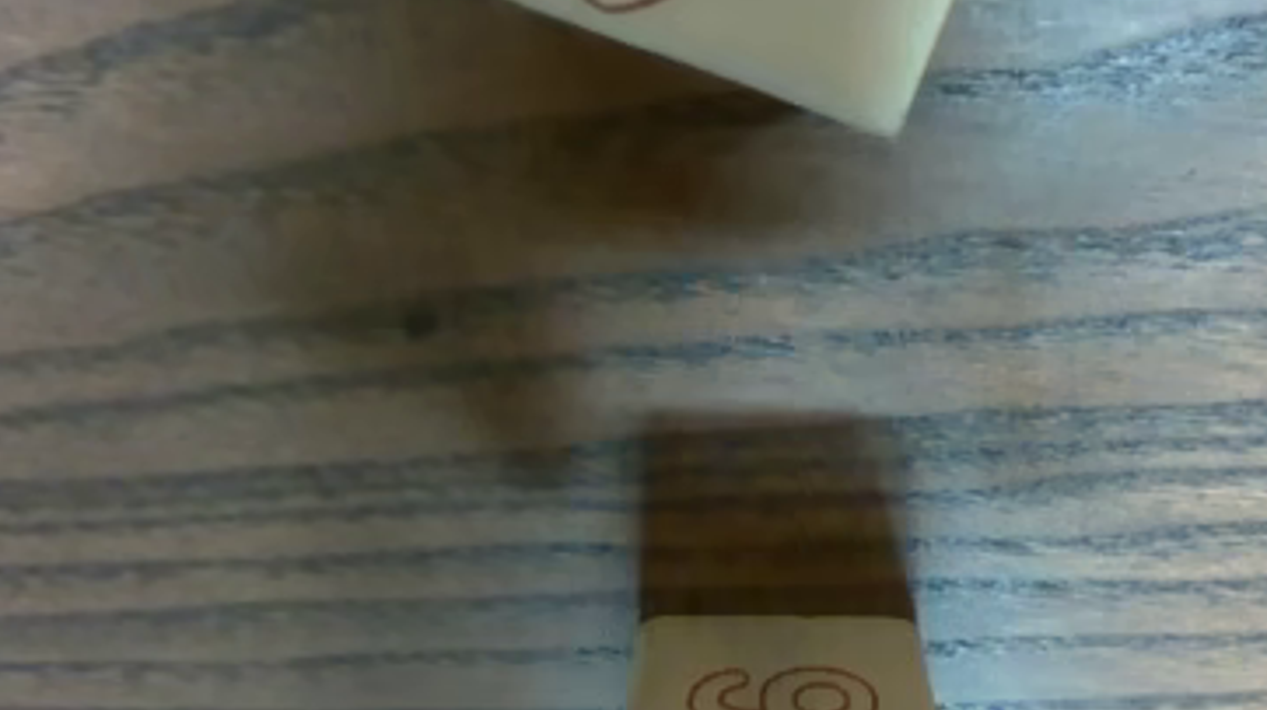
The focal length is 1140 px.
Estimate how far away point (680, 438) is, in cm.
11.3
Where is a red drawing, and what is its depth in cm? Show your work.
Location: (813, 701)
Endpoints: (691, 706), (876, 706)
Span in pixels = 876 - 691 = 185 px
Physical span ≈ 1.7 cm
Depth = focal length × physical span / span in pixels = 1140 × 1.7 / 185 = 10.5 cm
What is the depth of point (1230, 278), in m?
0.107
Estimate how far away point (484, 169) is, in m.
0.103
